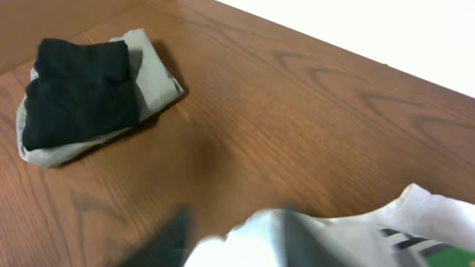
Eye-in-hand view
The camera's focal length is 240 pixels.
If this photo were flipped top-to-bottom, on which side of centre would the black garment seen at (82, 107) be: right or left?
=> left
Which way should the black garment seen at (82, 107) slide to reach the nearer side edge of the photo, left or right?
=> left
